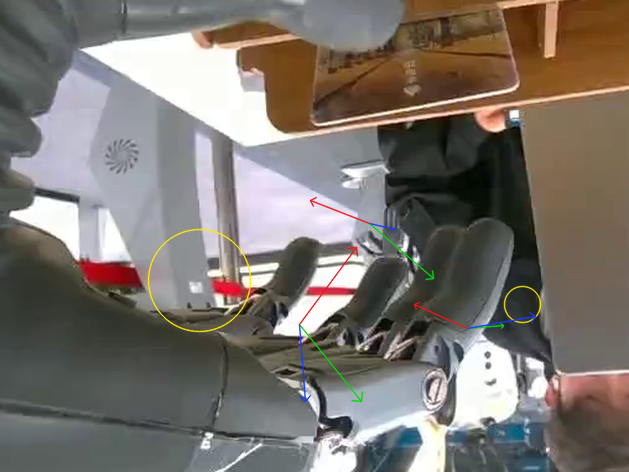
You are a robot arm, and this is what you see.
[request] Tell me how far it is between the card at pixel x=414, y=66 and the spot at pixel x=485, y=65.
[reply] roughly 1.9 centimetres
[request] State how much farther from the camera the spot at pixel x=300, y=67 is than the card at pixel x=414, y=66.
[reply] roughly 4.6 centimetres
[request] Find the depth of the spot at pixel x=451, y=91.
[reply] roughly 13.4 centimetres
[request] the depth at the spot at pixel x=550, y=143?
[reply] roughly 32.1 centimetres
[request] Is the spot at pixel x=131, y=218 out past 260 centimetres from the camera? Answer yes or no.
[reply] no
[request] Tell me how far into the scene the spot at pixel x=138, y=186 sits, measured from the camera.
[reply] roughly 145.5 centimetres
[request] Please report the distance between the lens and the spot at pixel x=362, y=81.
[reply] roughly 14.6 centimetres
